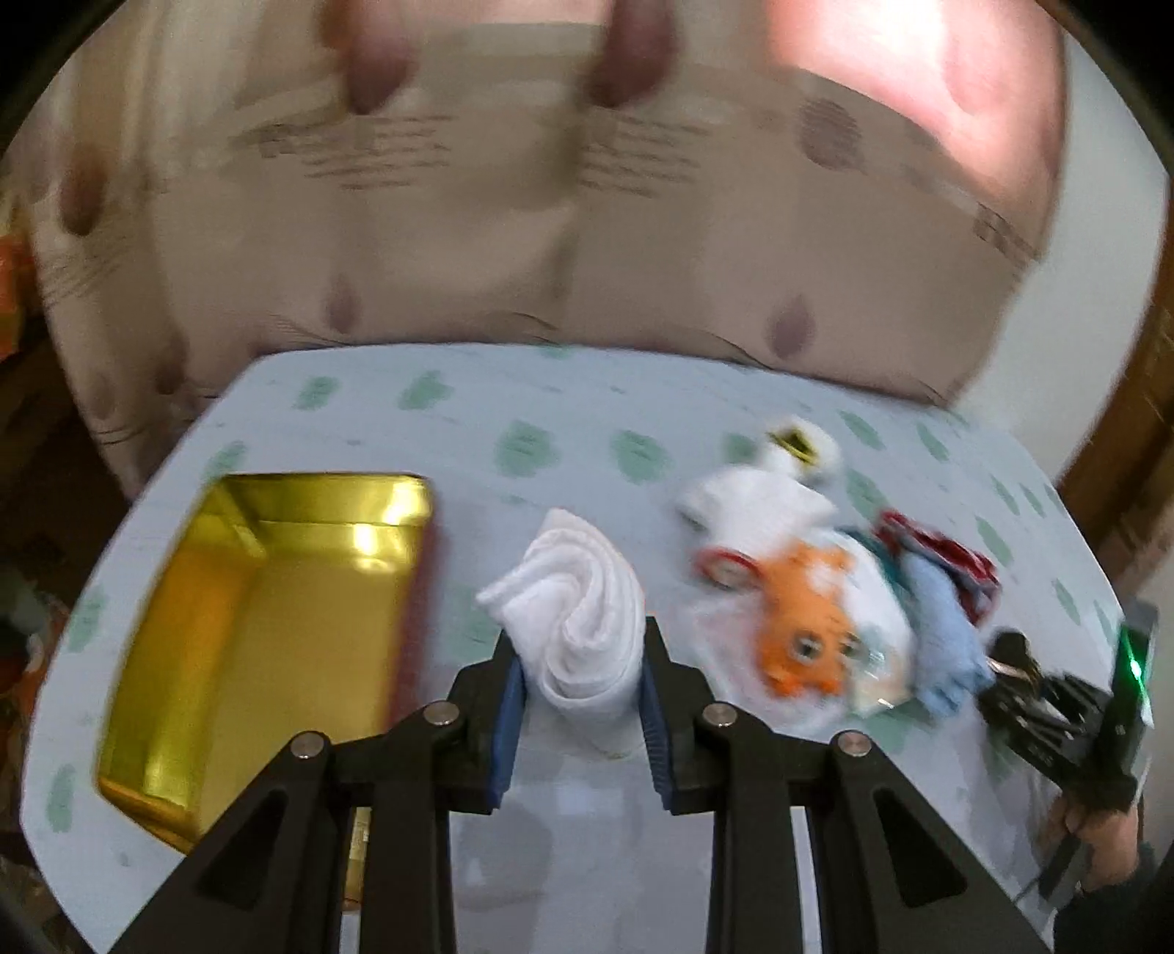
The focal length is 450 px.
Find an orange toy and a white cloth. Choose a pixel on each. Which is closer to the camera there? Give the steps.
Orange toy: pixel (805, 637), depth ≈ 19.9 cm
White cloth: pixel (569, 607), depth ≈ 10.0 cm
Depths: 10.0 < 19.9
Answer: white cloth
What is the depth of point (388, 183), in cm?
32.0
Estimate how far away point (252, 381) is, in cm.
41.4
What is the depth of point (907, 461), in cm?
39.4
